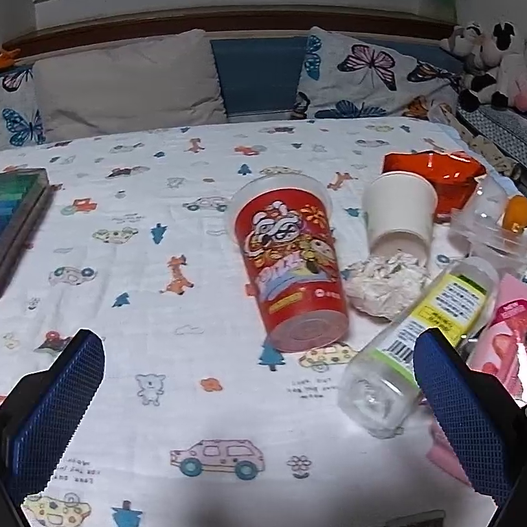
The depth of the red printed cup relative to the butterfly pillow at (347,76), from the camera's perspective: closer.
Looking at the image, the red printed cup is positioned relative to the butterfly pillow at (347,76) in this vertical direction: down.
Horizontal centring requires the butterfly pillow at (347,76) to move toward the left.
